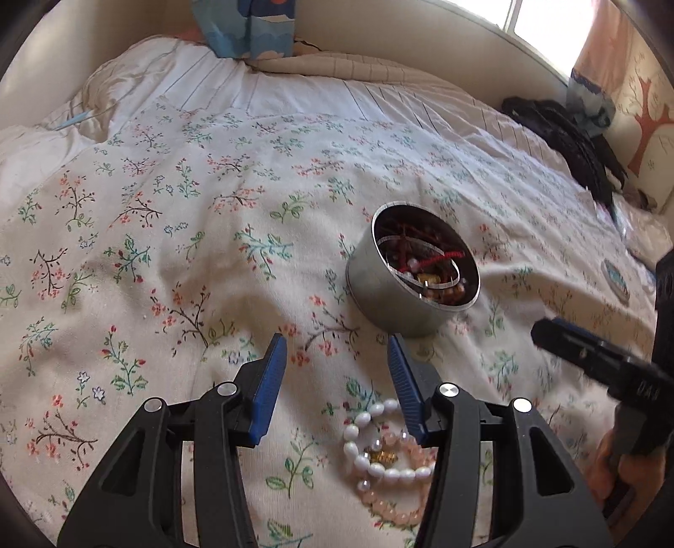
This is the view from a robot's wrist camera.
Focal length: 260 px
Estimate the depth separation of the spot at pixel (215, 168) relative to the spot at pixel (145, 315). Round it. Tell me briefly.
The spot at pixel (215, 168) sits 12 centimetres further back.
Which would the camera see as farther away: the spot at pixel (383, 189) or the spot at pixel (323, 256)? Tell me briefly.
Looks like the spot at pixel (383, 189).
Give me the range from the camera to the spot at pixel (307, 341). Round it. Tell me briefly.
15 centimetres.
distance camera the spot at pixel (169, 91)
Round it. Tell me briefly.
Looks like 35 centimetres.
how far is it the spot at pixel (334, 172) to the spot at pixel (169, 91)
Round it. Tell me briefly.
They're about 43 centimetres apart.
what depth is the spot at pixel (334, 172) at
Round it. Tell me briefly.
27 centimetres.
